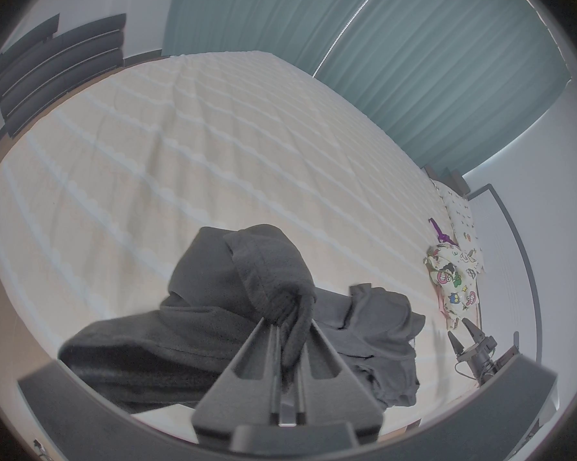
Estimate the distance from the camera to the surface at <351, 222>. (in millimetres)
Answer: 322 mm
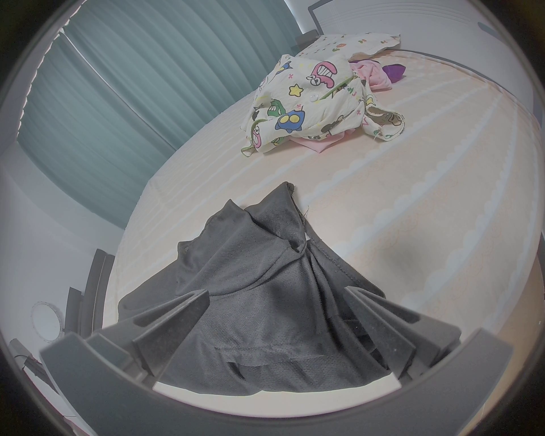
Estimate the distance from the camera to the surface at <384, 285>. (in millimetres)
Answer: 98 mm
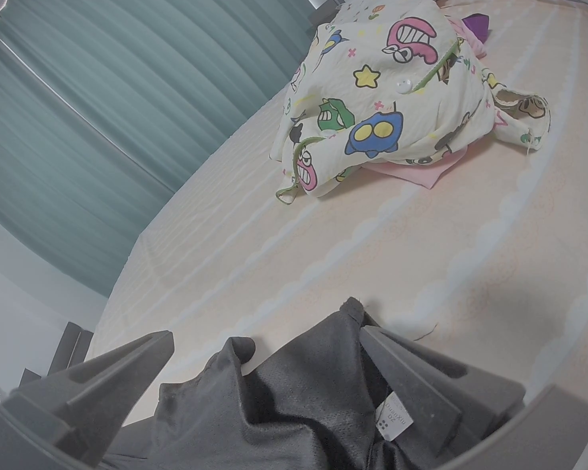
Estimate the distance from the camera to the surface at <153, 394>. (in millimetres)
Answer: 199 mm
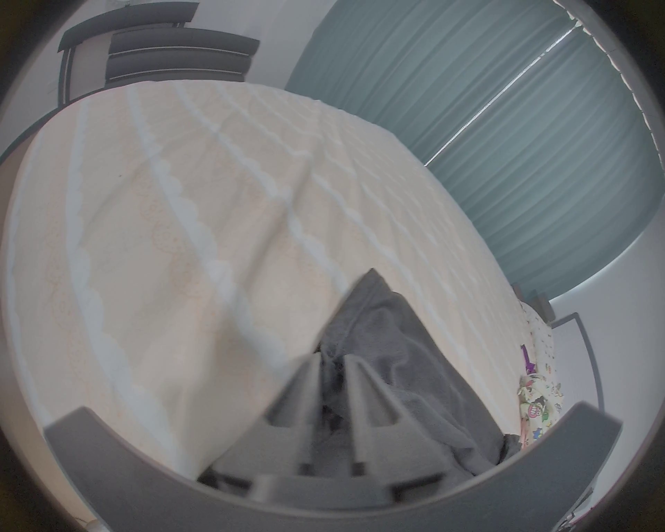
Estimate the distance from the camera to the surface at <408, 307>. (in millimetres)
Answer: 146 mm
